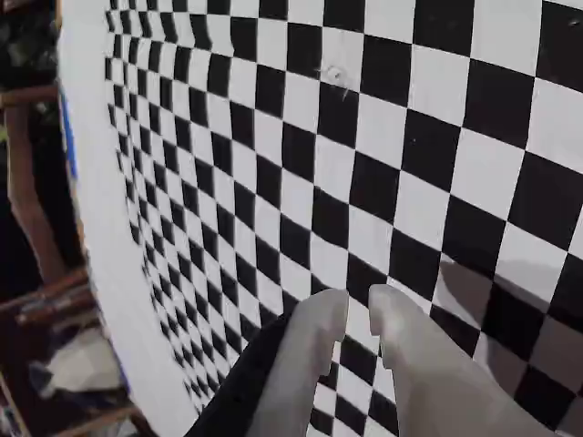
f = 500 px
From where the picture was taken, the spot at (373, 356) is about 19.5 centimetres away.
From where the picture was taken, the spot at (406, 179) is about 15.5 centimetres away.
From where the picture was taken, the spot at (383, 204) is about 16.6 centimetres away.
From where the picture was taken, the spot at (545, 152) is about 11.5 centimetres away.
